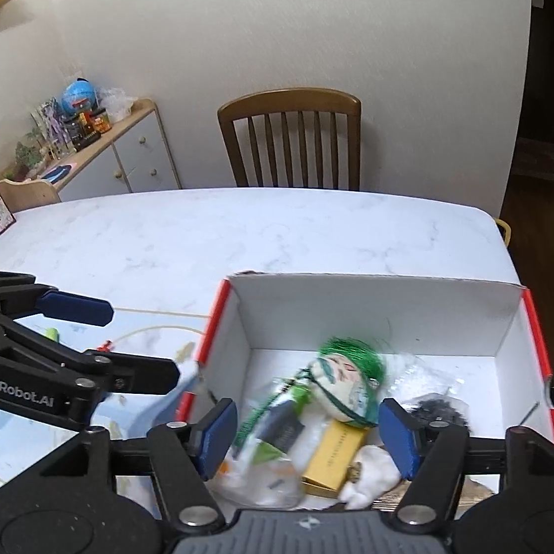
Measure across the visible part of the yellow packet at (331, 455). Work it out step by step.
Physical size ≈ 3.1 cm
Edge pixels: (316, 448), (350, 465)
Size in pixels = √((350 − 316)² + (465 − 448)²) = 38 px
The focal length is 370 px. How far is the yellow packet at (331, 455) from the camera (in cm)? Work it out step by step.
Depth = focal length × physical size / size in pixels = 370 × 3.1 / 38 = 30.2 cm
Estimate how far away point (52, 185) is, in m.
0.746
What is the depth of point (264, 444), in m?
0.279
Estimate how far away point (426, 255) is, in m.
0.488
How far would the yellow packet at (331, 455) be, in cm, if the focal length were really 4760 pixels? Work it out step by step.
Depth = focal length × physical size / size in pixels = 4760 × 3.1 / 38 = 388.3 cm
